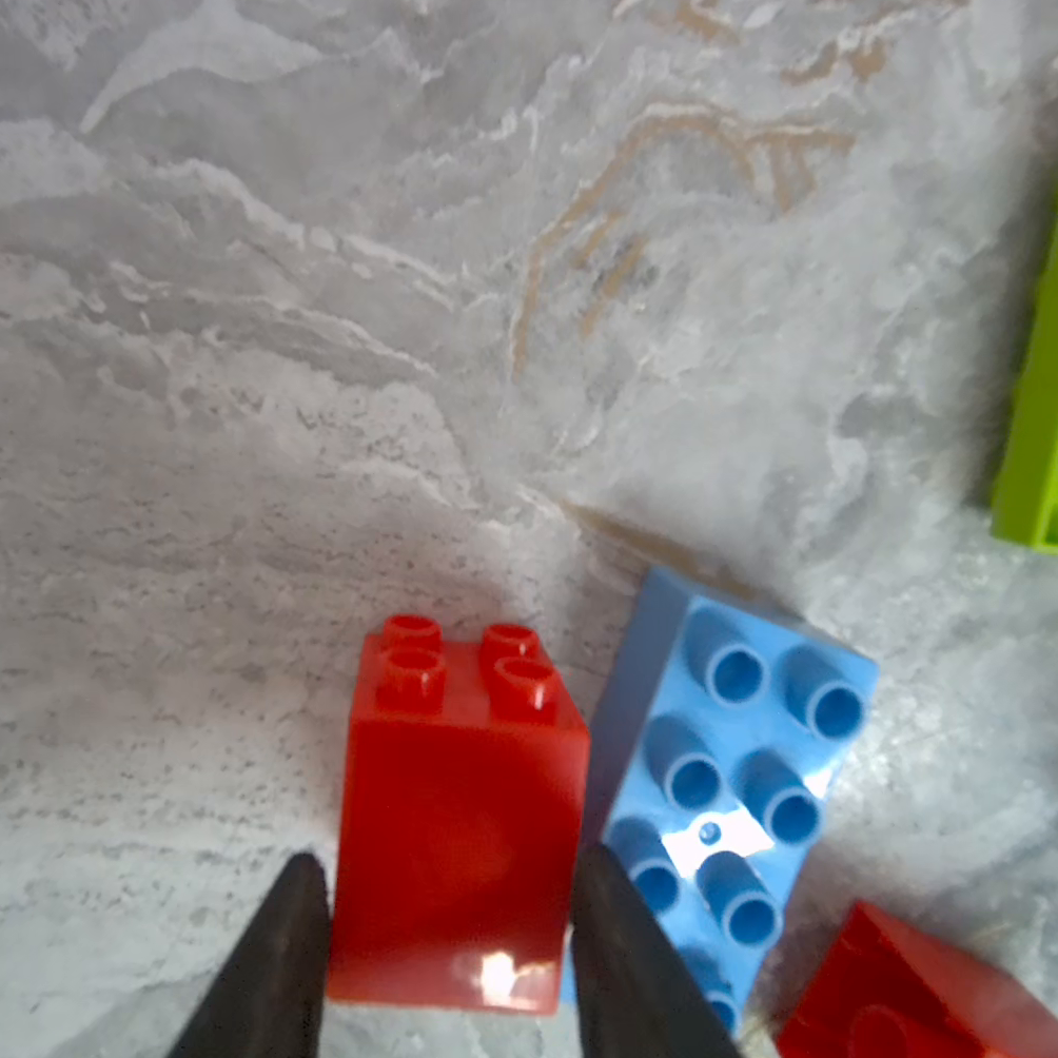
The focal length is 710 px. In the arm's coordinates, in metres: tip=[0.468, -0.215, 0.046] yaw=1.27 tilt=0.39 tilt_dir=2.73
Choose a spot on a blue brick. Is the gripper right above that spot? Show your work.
Blue brick: at (727, 763)
Spot straight below the gripper: (439, 895)
Error right in the picture: about 0.044 m
Error up in the picture: about 0.010 m
Picture right, in the arm's axes = (cos(yaw), sin(yaw)) = (cos(1.27), sin(1.27)) = (0.296, 0.955)
Picture up, in the arm's axes = (-sin(yaw), cos(yaw)) = (-0.955, 0.296)
Move = error right * picture right + error up * picture up = 0.044 * (0.296, 0.955) + 0.010 * (-0.955, 0.296) = (0.003, 0.045) m
Goal = tip + move = (0.468, -0.215) + (0.003, 0.045) = (0.471, -0.170) m
Length of the move = sqrt(0.003^2 + 0.045^2) = 0.045 m
Lined up (within 0.02 m)? 0.045 >= 0.02, so no
